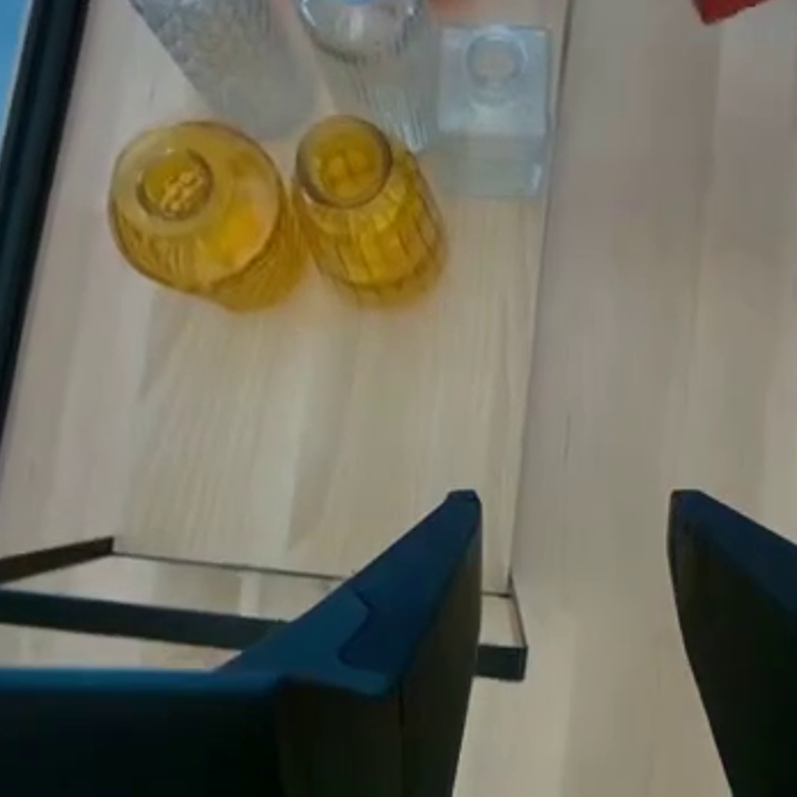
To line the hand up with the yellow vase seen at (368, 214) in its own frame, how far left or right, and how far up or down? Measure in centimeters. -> It's 6.3 centimeters left and 2.2 centimeters up in the gripper's frame.
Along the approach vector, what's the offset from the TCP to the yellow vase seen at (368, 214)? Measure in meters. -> 0.193 meters from the fingertips.
